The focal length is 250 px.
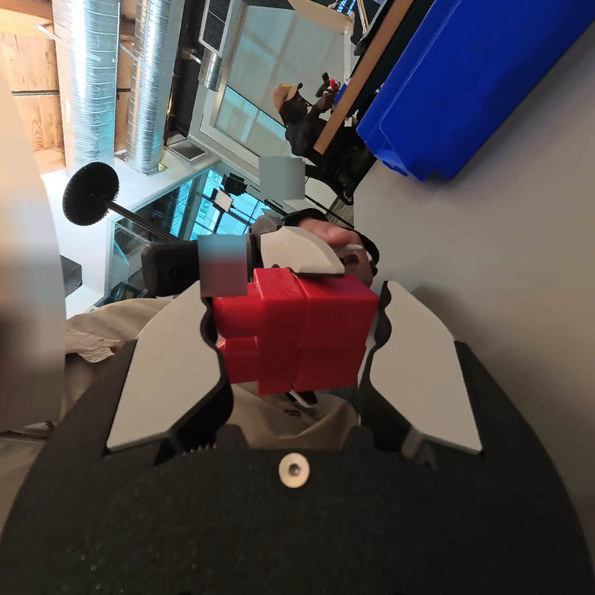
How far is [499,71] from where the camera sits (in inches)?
8.69

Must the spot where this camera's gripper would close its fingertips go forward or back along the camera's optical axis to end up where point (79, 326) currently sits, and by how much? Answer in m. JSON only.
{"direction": "forward", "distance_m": 0.253}

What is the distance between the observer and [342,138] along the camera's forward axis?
181.7cm

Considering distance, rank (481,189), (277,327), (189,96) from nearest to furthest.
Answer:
(277,327)
(481,189)
(189,96)

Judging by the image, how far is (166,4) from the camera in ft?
7.566

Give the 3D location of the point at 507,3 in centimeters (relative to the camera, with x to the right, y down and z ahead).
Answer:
(16.5, -23.2, 19.6)

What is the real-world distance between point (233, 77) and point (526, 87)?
17.947ft

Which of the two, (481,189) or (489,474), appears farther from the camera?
(481,189)

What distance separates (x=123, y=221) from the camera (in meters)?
3.484

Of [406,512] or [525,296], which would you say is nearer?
[406,512]

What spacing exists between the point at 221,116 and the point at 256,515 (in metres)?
5.807

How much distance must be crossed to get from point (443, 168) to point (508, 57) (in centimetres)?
9.0

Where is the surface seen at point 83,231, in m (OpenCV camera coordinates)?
(-2.383, -0.732, 2.776)

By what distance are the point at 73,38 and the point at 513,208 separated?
10.456ft

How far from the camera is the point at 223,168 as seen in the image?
4.873 metres

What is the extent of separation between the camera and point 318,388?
0.462 ft

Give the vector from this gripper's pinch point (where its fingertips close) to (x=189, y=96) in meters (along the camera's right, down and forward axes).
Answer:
(-1.721, -3.194, 3.835)

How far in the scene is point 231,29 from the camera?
129.71 inches

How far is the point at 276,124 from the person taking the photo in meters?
4.515

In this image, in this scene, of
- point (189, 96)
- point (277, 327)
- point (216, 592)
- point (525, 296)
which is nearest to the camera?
point (216, 592)

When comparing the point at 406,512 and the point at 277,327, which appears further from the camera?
the point at 277,327

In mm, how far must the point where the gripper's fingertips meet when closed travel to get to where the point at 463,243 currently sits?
159

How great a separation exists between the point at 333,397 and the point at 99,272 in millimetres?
3728

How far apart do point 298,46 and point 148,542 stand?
5.414 m

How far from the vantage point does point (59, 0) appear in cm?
179.1

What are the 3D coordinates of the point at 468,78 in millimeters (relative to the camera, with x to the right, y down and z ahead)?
(153, -195, 223)

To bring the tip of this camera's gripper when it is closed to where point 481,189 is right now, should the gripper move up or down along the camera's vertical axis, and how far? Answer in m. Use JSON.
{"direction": "up", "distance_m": 0.087}
